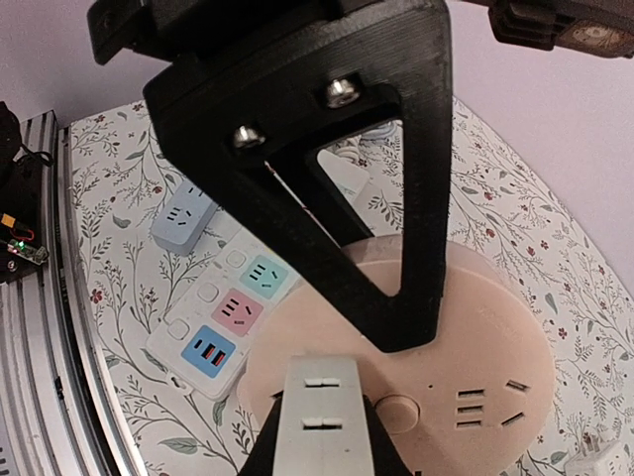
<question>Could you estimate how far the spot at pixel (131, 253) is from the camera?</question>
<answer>About 31.5 cm</answer>
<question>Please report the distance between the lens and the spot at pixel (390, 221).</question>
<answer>About 40.1 cm</answer>
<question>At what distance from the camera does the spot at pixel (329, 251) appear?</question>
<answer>About 7.7 cm</answer>
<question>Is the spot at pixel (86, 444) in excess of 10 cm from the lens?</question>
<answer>Yep</answer>
